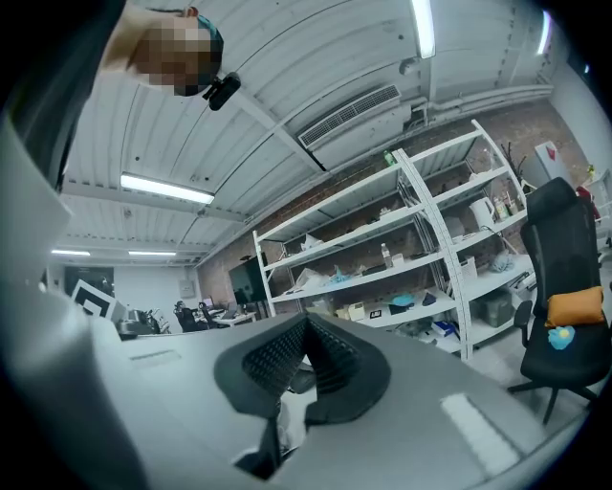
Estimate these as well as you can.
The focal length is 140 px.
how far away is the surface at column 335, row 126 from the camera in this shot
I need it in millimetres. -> 1290
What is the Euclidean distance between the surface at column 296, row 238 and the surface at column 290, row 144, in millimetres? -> 1353
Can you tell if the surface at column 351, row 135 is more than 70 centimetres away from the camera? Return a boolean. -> true
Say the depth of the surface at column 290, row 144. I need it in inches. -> 58.3
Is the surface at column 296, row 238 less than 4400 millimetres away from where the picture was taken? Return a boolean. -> true
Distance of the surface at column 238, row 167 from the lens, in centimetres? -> 177.6
